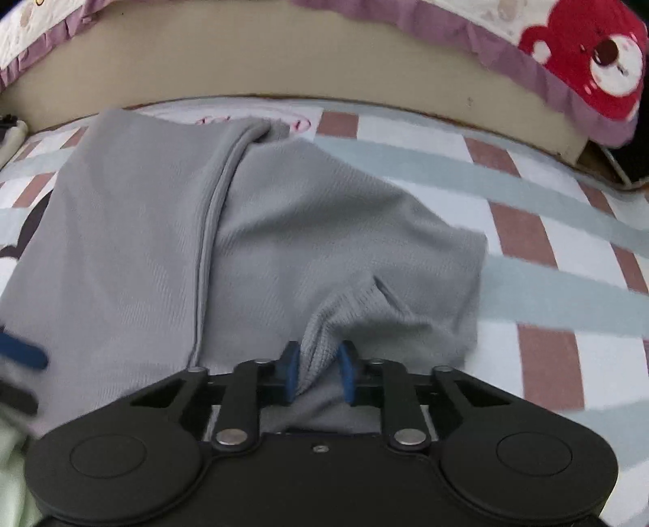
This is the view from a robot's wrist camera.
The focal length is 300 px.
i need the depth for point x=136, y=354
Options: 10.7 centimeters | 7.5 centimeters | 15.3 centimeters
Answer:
15.3 centimeters
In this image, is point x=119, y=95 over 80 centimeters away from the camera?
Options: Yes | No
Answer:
No
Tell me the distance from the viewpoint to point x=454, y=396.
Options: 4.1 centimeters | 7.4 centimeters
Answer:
7.4 centimeters
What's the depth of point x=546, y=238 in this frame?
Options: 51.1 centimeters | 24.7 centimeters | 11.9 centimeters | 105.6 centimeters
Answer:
24.7 centimeters
